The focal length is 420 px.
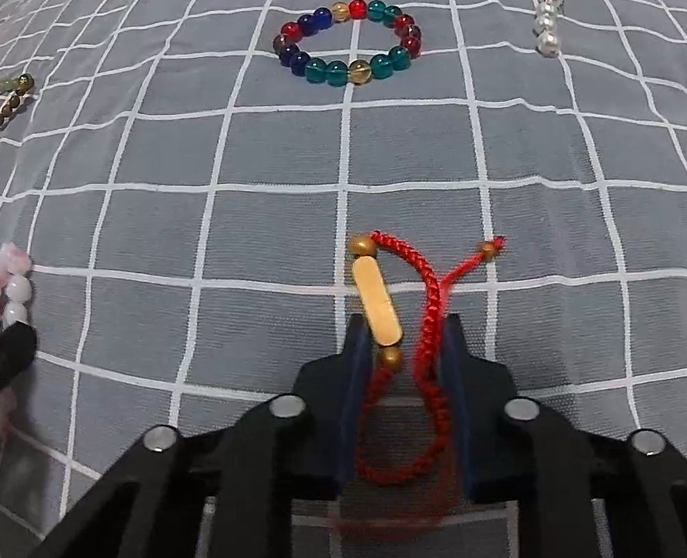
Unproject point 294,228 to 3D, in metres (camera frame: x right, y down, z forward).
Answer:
(-0.017, -0.017, 0.141)

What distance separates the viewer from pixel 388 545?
0.327ft

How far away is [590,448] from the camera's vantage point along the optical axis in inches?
2.55

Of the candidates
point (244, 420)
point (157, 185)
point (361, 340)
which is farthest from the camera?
point (157, 185)

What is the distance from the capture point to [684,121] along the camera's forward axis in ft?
0.447

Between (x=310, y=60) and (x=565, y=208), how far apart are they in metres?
0.120

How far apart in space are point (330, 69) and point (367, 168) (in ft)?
0.164

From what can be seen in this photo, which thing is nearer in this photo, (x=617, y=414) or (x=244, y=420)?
(x=244, y=420)

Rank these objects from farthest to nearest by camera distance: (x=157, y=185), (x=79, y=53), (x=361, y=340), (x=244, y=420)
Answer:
(x=79, y=53), (x=157, y=185), (x=361, y=340), (x=244, y=420)

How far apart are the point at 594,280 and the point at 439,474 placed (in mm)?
79

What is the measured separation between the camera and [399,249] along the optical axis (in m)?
0.132

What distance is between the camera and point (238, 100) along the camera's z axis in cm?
16.2

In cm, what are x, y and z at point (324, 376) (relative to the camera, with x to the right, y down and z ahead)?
(-0.5, 2.2, 9.3)

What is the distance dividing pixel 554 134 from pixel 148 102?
0.178 meters

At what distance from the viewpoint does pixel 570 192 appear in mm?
131

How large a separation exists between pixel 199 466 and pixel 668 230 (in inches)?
6.47

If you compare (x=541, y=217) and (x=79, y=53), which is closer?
(x=541, y=217)

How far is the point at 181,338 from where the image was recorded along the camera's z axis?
0.130 meters

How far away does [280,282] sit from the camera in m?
0.134

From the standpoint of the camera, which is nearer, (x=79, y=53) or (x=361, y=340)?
(x=361, y=340)

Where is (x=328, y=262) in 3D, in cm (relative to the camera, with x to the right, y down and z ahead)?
(-0.5, -0.5, 13.5)

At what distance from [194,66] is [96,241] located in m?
0.093

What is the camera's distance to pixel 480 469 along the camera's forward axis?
6.7 cm
